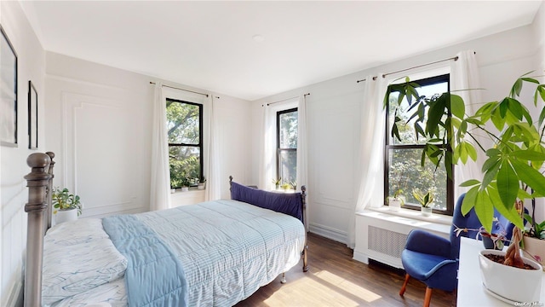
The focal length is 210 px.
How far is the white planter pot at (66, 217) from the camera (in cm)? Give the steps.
Opposite edges: (54, 217), (78, 213)
Physical size ≈ 27.6 cm
Size in the image = √((78 - 54)² + (217 - 213)²) = 24 px
Distance from the camera = focal length × physical size / size in the image = 210 × 27.6 / 24 = 241.5 cm
